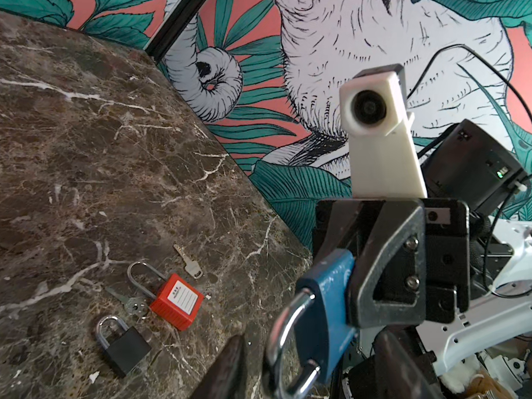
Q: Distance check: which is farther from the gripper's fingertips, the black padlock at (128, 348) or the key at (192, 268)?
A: the key
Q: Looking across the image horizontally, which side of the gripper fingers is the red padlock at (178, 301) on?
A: left
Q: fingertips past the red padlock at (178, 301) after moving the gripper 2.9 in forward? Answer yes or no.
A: no
